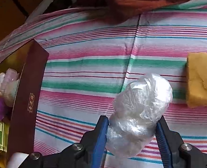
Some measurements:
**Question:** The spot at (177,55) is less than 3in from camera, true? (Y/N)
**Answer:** N

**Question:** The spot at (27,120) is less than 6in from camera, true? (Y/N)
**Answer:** N

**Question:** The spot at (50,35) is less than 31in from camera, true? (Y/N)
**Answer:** Y

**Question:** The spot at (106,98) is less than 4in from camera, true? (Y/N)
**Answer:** N

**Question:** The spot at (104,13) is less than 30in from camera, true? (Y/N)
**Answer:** Y

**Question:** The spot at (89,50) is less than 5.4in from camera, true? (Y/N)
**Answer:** N

